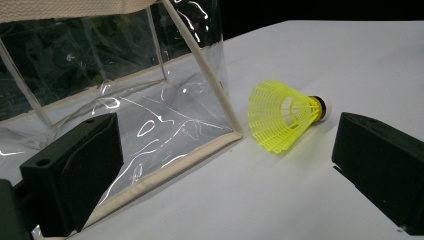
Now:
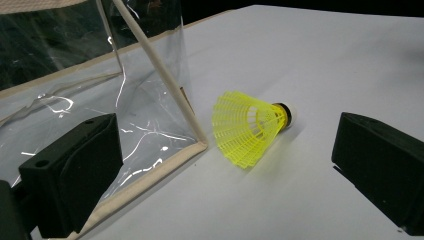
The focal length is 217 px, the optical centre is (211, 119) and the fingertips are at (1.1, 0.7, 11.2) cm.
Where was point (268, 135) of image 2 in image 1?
[301, 126]
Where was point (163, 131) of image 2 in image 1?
[201, 123]
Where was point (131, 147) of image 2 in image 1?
[172, 135]
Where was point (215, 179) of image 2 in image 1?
[249, 162]
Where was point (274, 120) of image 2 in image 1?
[308, 111]
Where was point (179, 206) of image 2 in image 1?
[215, 183]
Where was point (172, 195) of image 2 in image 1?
[209, 173]
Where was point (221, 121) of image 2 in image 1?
[256, 112]
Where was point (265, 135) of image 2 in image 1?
[299, 126]
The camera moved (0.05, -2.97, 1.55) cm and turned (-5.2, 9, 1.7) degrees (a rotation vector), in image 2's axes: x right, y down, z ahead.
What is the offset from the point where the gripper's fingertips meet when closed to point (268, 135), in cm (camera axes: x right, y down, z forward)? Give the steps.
Match in image 1: (301, 126)
Lens distortion: small
Without the rotation = (301, 126) rotated by (5.2, -9, -1.7) degrees = (263, 104)
Shift in y = 104 − 135 = -31 px
Pixels from centre = 104 − 119 = -15 px
Depth = (focal length × move down − pixels from centre × move ahead) / shift = (217 × (-2.97) − (-15) × 1.55) / (-31) = (-644.49 − (-23.25)) / (-31) = -621.24 / (-31) = 20.0 cm
Right of the camera = (x − centre x) × depth / focal length = (268 − 211) × 20.0 / 217 = 5.3 cm
Down from the camera = (y − centre y) × depth / focal length = (135 − 119) × 20.0 / 217 = 1.5 cm
From the fingertips = (right, down, depth) − fingertips = (5.3, 1.5, 20.0) − (1.1, 0.7, 11.2) = (4.2, 0.8, 8.8) cm
Between the fingers? no
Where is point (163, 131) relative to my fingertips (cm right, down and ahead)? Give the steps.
Match in image 1: (201, 123)
Lens distortion: small
Without the rotation = (201, 123) rotated by (5.2, -9, -1.7) degrees = (166, 104)
Shift in y = 104 − 131 = -27 px
Pixels from centre = 104 − 119 = -15 px
Depth = (focal length × move down − pixels from centre × move ahead) / shift = (217 × (-2.97) − (-15) × 1.55) / (-27) = (-644.49 − (-23.25)) / (-27) = -621.24 / (-27) = 23.0 cm
Right of the camera = (x − centre x) × depth / focal length = (163 − 211) × 23.0 / 217 = -5.1 cm
Down from the camera = (y − centre y) × depth / focal length = (131 − 119) × 23.0 / 217 = 1.3 cm
From the fingertips = (right, down, depth) − fingertips = (-5.1, 1.3, 23.0) − (1.1, 0.7, 11.2) = (-6.2, 0.6, 11.8) cm
Between the fingers? no
